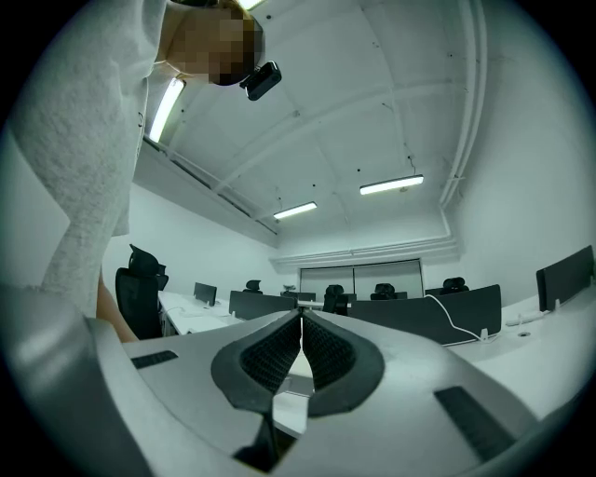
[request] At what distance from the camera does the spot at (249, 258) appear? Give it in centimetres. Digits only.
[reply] 381
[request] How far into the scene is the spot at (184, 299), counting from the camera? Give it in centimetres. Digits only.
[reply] 143
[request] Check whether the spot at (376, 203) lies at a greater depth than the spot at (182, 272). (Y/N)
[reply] Y
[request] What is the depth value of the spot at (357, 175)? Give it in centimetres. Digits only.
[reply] 278
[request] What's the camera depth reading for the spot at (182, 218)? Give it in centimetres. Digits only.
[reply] 252
